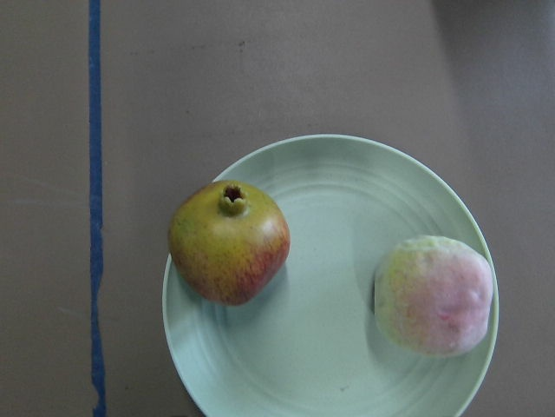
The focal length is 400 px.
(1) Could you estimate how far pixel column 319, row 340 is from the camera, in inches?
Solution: 11.5 inches.
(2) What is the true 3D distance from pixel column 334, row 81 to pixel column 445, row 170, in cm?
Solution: 11.6 centimeters.
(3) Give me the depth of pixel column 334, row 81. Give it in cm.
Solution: 33.4 centimeters.
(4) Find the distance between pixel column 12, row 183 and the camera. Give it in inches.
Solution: 12.7 inches.
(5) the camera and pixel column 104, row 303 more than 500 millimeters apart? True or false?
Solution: False.
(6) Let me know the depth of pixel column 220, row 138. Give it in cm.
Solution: 32.7 centimeters.
